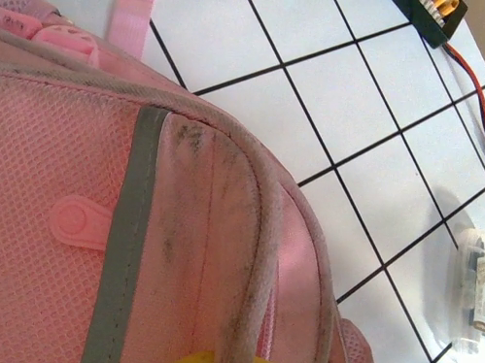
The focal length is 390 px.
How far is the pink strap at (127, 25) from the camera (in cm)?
28.0
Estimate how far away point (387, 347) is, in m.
0.330
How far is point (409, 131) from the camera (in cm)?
38.8
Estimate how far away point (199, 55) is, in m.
0.306
